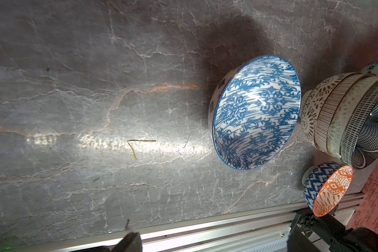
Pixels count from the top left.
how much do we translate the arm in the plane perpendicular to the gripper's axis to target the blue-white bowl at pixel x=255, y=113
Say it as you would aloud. fifty-six millimetres right, then eight millimetres up
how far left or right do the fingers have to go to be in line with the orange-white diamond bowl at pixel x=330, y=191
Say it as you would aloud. two hundred sixty-eight millimetres right
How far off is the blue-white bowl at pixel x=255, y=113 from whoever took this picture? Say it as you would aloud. two hundred forty millimetres
